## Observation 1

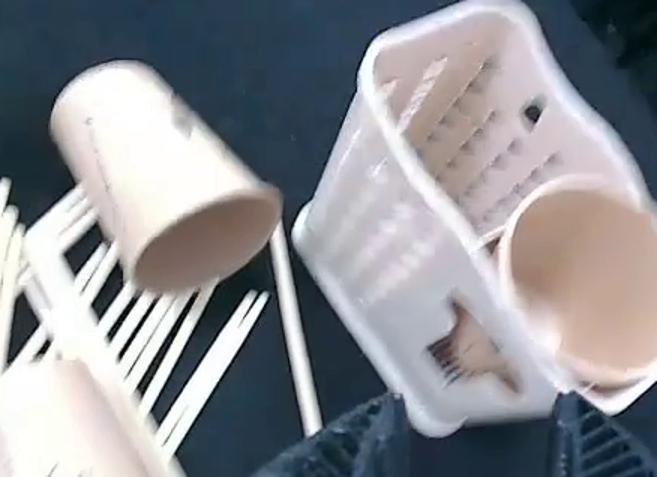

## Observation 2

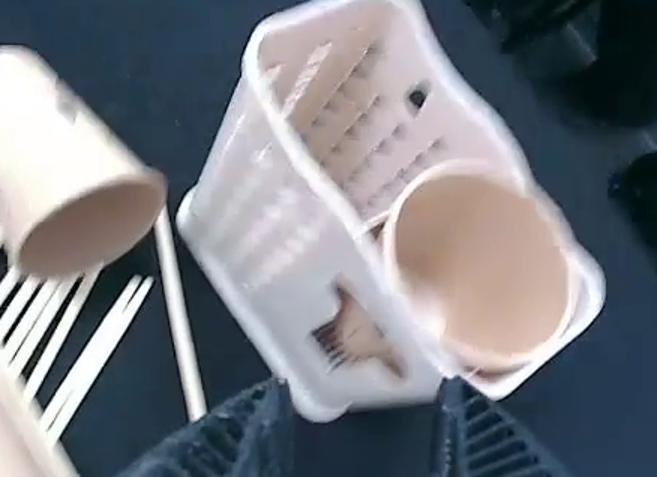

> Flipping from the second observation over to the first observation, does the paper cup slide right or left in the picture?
right
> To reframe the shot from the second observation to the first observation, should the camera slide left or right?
left
